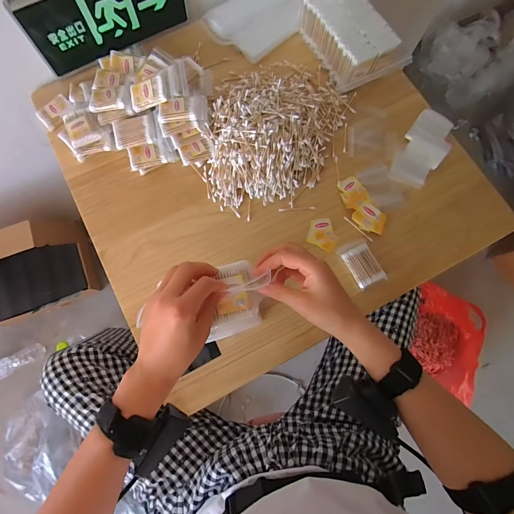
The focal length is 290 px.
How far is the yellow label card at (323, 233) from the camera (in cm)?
58.7
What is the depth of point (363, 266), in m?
0.55
